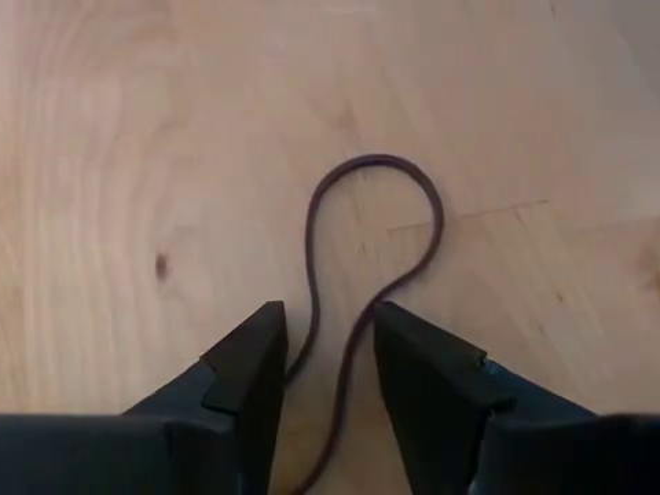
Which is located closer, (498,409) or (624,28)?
(498,409)

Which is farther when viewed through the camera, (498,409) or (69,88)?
(69,88)

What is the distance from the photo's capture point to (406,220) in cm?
10.0

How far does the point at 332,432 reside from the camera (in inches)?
3.41

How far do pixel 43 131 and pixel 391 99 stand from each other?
0.08 metres

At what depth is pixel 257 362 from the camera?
0.222 feet

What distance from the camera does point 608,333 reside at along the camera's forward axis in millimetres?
98

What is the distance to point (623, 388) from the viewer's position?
9.5 centimetres

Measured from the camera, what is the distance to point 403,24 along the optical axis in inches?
4.48

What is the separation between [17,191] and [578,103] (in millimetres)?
132

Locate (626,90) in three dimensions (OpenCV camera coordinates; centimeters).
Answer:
(7.3, -3.9, 11.6)

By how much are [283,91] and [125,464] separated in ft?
0.30

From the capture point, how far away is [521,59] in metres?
0.12

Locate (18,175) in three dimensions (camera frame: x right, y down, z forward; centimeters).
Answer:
(-6.9, -1.6, 9.2)

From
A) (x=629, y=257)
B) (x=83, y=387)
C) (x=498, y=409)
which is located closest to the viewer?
(x=498, y=409)

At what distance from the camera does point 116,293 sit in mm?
88

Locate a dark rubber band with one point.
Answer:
(377,206)

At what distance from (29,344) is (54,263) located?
1.7 centimetres
